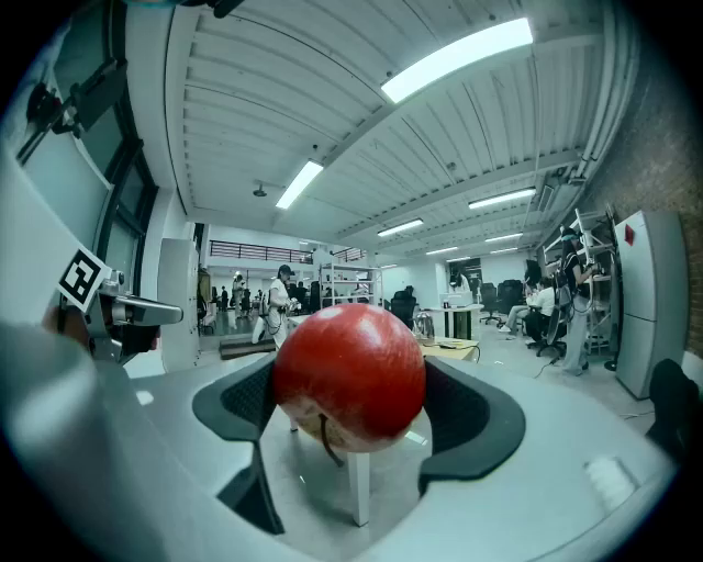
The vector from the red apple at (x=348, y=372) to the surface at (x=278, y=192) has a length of 308 cm.
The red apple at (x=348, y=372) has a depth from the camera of 7 cm.
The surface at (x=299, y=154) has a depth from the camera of 174 cm.
